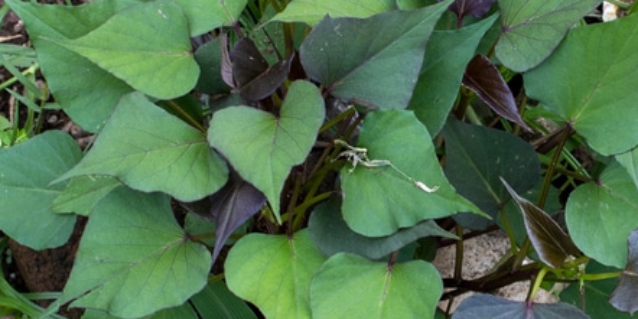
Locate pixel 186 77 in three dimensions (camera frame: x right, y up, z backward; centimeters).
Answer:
(-19, 12, -145)

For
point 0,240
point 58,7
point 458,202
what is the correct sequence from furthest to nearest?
point 0,240, point 58,7, point 458,202

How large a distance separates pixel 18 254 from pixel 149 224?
0.61 meters

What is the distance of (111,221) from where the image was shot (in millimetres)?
1448

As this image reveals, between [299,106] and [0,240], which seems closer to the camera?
[299,106]

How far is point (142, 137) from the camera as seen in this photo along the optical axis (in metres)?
1.38

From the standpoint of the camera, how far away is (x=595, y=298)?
1.56 meters

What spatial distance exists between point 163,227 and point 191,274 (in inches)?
3.5

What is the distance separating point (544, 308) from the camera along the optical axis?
1.40m

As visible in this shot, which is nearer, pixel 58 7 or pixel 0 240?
pixel 58 7

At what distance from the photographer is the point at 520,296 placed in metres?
1.97

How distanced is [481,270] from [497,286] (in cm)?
37

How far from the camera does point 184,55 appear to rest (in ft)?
4.78

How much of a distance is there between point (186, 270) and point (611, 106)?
25.4 inches

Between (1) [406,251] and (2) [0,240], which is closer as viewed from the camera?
(1) [406,251]

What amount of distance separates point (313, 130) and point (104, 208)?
0.34 m

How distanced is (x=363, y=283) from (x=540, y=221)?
27 cm

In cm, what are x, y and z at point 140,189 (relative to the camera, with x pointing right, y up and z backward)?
(-24, -4, -137)

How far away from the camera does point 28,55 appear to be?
2.02 metres

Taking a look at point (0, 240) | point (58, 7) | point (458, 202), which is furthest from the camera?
point (0, 240)

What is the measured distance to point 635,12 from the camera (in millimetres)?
1473

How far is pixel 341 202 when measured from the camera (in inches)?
58.4

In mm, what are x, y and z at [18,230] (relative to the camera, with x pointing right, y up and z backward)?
(-454, -106, -1570)
